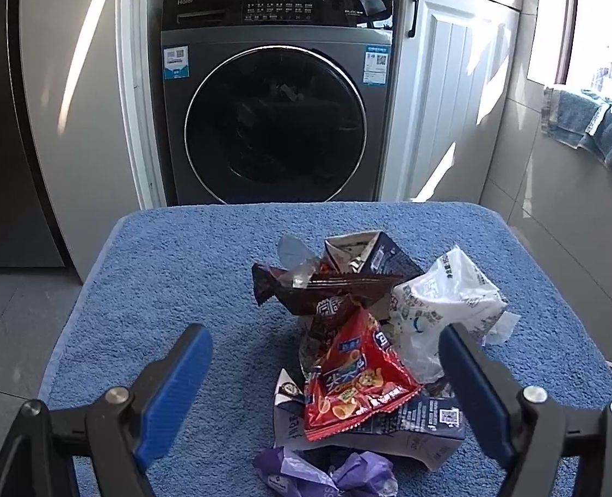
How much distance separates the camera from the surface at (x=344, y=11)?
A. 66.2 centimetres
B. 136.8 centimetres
A.
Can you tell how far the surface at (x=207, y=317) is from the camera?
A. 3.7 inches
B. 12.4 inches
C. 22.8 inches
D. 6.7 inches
B.
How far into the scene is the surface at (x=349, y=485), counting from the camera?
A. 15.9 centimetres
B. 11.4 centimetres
A.
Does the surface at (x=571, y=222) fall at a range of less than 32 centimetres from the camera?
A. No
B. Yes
A.
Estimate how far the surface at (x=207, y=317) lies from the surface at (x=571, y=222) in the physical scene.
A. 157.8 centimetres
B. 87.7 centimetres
B.
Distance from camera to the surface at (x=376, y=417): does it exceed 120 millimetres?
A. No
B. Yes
B.
